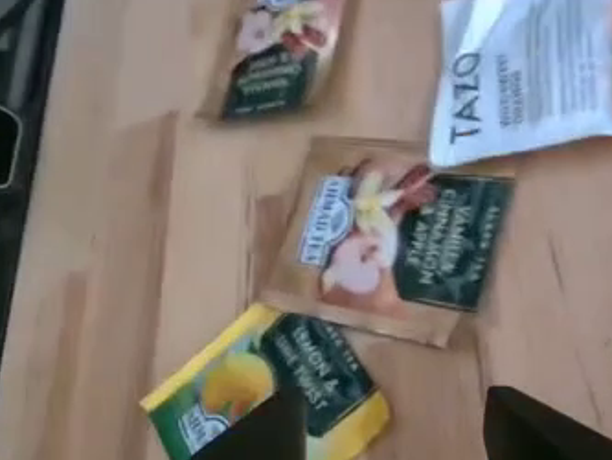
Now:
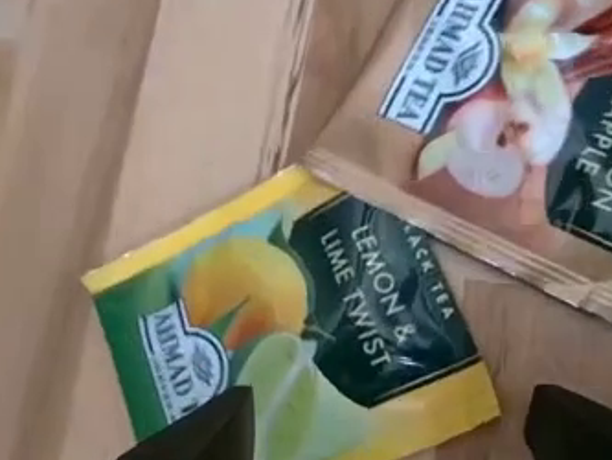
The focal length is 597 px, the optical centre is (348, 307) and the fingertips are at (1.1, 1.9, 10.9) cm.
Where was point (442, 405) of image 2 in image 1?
[363, 423]
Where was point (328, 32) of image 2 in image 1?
[264, 222]
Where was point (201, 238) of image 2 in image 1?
[208, 360]
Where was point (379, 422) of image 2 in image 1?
[327, 444]
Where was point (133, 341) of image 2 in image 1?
[175, 433]
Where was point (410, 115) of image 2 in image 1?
[312, 257]
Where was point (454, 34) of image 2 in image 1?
[329, 206]
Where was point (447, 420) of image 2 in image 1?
[368, 432]
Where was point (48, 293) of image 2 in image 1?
[121, 419]
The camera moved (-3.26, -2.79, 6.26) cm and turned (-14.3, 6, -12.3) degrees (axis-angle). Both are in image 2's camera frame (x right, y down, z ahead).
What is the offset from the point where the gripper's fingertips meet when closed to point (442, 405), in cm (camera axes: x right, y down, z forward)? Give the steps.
Match in image 1: (363, 423)
Lens distortion: small
With the camera's turn undone = (363, 423) rotated by (14.3, -6, 12.3) degrees = (292, 268)
Disparity in x = 292 − 442 = -150 px
Pixels from centre = 292 − 348 = -56 px
Depth = (focal length × move right − pixels from centre × move ahead) ÷ disparity = (597 × (-3.26) − (-56) × 6.26) ÷ (-150) = (-1946.22 − (-350.56)) ÷ (-150) = -1595.66 ÷ (-150) = 10.6 cm
Right of the camera = (x − centre x) × depth ÷ focal length = (442 − 348) × 10.6 ÷ 597 = 1.7 cm
Down from the camera = (y − centre y) × depth ÷ focal length = (405 − 307) × 10.6 ÷ 597 = 1.7 cm
From the fingertips = (right, down, depth) − fingertips = (1.7, 1.7, 10.6) − (1.1, 1.9, 10.9) = (0.6, -0.2, -0.3) cm
Is that point where the fingertips would close? yes
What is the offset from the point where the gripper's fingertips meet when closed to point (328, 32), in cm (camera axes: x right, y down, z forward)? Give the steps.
Match in image 1: (264, 222)
Lens distortion: small
With the camera's turn undone = (264, 222) rotated by (14.3, -6, 12.3) degrees = (230, 33)
Disparity in x = 230 − 328 = -98 px
Pixels from centre = 230 − 348 = -118 px
Depth = (focal length × move right − pixels from centre × move ahead) ÷ disparity = (597 × (-3.26) − (-118) × 6.26) ÷ (-98) = (-1946.22 − (-738.68)) ÷ (-98) = -1207.54 ÷ (-98) = 12.3 cm
Right of the camera = (x − centre x) × depth ÷ focal length = (328 − 348) × 12.3 ÷ 597 = -0.4 cm
Down from the camera = (y − centre y) × depth ÷ focal length = (32 − 307) × 12.3 ÷ 597 = -5.7 cm
From the fingertips = (right, down, depth) − fingertips = (-0.4, -5.7, 12.3) − (1.1, 1.9, 10.9) = (-1.5, -7.6, 1.4) cm
Is that point where the fingertips would close? no
